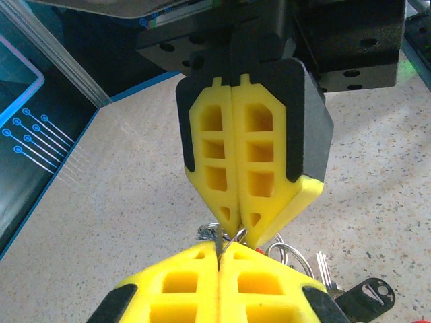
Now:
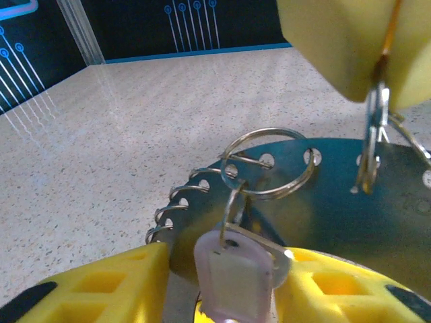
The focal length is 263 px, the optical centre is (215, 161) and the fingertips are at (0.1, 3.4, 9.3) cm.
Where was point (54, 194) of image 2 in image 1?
[124, 233]
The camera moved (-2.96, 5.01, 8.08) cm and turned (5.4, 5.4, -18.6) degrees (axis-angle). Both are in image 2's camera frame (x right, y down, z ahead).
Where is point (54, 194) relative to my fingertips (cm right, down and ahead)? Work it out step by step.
In image 1: (124, 233)
Lens distortion: small
Corrected for the turn = (124, 233) rotated by (-5.4, -5.4, 18.6) degrees = (69, 224)
Disparity in y = 224 − 194 = 30 px
Pixels from centre = 224 − 161 = 63 px
Depth = (focal length × move down − pixels from centre × move ahead) ÷ disparity = (263 × 5.01 − 63 × 8.08) ÷ 30 = (1317.63 − 509.04) ÷ 30 = 808.59 ÷ 30 = 27.0 cm
Right of the camera ≈ -16.7 cm
Down from the camera ≈ 3.4 cm
Offset = (right, down, depth) − fingertips = (-16.7, 3.4, 27.0) − (0.1, 3.4, 9.3) = (-16.8, 0.0, 17.7) cm
Between the fingers? no
